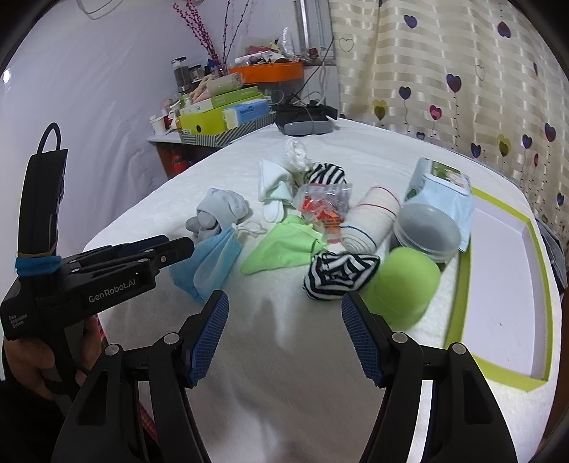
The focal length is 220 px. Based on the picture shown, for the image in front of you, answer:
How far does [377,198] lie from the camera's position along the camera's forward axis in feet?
0.708

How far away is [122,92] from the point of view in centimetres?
66.4

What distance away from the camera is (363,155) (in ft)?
1.312

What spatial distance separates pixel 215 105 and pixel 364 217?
0.575 meters

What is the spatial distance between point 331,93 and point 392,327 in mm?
869

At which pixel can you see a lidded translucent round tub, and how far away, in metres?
(426, 228), 0.168 metres

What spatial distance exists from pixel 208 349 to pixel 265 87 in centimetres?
90.6

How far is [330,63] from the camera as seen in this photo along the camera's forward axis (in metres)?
0.652

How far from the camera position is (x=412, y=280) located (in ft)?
0.436

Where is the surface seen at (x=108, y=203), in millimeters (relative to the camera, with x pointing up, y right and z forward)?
(186, -921, 876)

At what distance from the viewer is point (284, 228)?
24.4 centimetres

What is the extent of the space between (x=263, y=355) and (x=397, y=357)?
0.127 metres

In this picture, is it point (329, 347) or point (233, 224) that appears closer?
point (329, 347)

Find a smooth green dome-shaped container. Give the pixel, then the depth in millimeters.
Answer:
[402, 285], 133 millimeters

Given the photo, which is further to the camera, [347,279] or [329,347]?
[347,279]

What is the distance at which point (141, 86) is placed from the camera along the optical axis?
71.6 cm

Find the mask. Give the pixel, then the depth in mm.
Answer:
(209, 267), 202 mm

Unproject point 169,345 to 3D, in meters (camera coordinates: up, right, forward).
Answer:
(-0.040, -0.043, 0.068)

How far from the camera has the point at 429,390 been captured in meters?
0.116

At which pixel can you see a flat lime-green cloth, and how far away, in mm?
[284,246], 223 mm

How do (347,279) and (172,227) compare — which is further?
(172,227)
